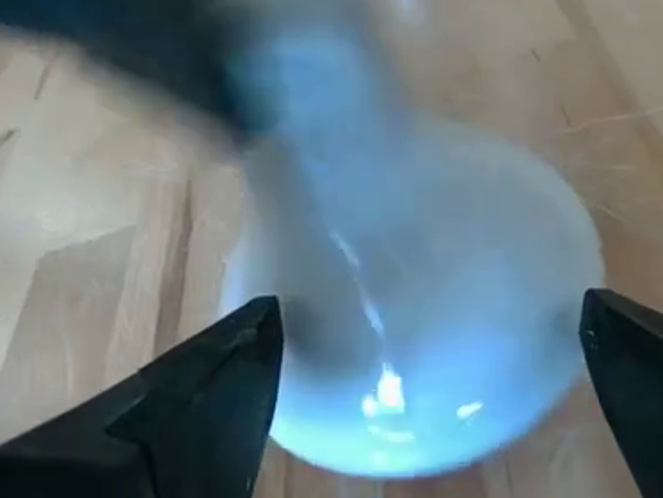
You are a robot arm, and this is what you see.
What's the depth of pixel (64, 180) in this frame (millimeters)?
It's 280 mm away.

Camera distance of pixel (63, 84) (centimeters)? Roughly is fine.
Estimated at 34 cm.

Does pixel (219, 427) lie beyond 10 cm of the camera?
No

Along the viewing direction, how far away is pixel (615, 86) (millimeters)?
That's 185 mm.

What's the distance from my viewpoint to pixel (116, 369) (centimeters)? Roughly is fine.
20 cm or so.

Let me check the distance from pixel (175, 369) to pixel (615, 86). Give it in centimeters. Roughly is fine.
roughly 17 cm

